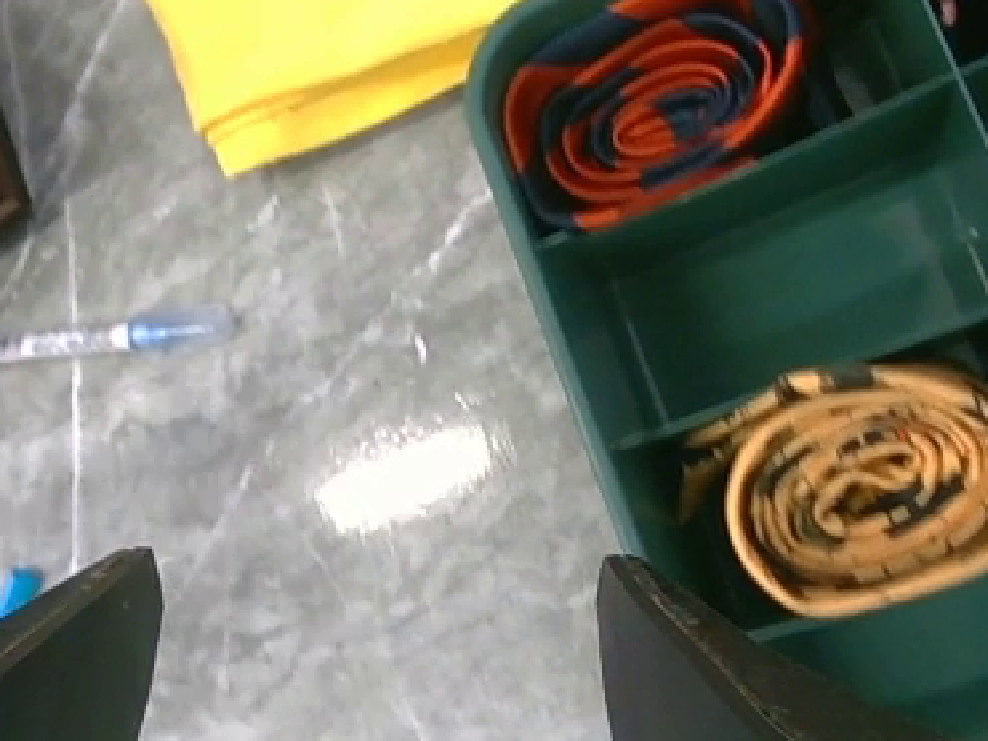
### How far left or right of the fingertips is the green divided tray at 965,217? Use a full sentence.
To line the gripper up with the green divided tray at 965,217, it needs to move 17.3 cm right.

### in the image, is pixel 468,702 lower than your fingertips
Yes.

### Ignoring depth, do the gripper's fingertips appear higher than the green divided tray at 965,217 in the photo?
No.

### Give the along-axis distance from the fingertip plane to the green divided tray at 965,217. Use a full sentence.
Along where the gripper points, the separation between its tips and the green divided tray at 965,217 is 17.5 cm.

